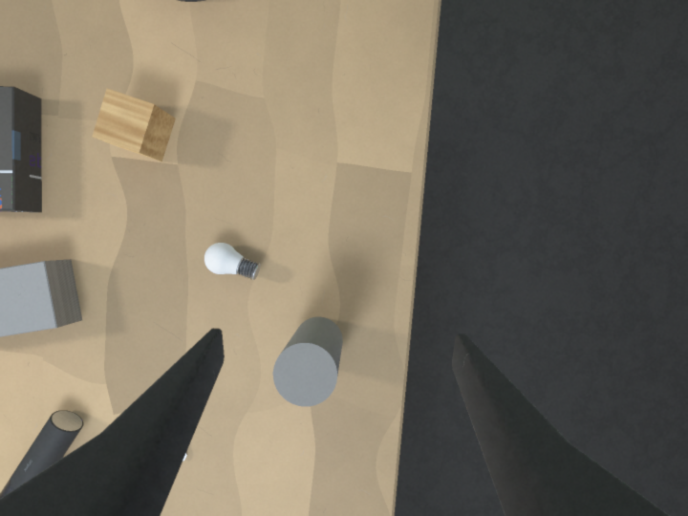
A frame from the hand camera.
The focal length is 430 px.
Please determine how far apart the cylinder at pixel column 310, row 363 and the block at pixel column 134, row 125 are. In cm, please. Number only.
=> 17.5
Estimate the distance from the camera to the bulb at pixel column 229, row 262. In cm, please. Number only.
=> 27.0
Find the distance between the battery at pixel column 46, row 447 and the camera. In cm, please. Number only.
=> 27.6
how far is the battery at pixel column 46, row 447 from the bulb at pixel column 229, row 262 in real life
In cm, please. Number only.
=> 16.9
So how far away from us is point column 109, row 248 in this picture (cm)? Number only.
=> 29.0
